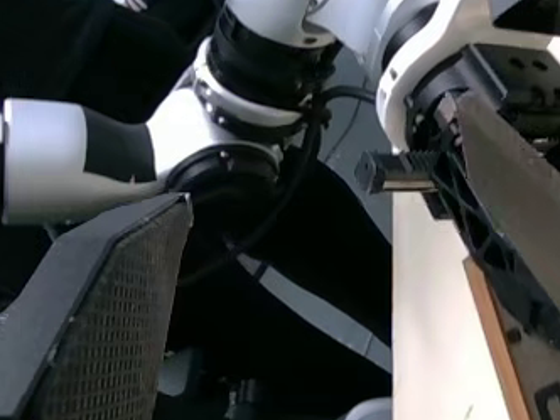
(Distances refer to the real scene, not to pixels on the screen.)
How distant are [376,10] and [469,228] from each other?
10.7cm

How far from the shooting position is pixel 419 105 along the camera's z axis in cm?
23.6

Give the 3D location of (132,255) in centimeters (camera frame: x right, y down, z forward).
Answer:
(-1.7, 0.5, 8.1)

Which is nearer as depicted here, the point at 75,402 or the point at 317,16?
the point at 75,402

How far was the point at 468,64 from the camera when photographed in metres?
0.22

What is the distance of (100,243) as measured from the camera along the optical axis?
0.08 meters

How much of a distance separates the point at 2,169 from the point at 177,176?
0.09 meters

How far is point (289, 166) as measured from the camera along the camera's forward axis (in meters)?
0.40

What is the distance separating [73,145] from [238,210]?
101mm

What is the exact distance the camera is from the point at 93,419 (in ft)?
0.23

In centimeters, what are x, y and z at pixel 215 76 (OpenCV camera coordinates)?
(-3.3, -7.0, 34.9)

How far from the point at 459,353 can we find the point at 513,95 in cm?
14.8

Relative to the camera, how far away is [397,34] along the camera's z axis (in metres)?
0.26

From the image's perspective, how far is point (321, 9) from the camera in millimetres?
292

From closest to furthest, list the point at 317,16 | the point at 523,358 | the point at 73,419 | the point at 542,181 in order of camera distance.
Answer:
the point at 73,419, the point at 542,181, the point at 523,358, the point at 317,16

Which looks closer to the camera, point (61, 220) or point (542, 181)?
point (542, 181)

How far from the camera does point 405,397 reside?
0.33 meters

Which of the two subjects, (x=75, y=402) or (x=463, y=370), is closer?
(x=75, y=402)

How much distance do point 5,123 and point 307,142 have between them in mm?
157

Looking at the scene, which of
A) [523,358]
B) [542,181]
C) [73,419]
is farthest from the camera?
[523,358]

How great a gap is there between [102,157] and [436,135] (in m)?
0.19

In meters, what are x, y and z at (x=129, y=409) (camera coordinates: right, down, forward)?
(-0.017, 0.023, 0.080)

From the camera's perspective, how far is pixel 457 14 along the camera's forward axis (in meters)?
0.21
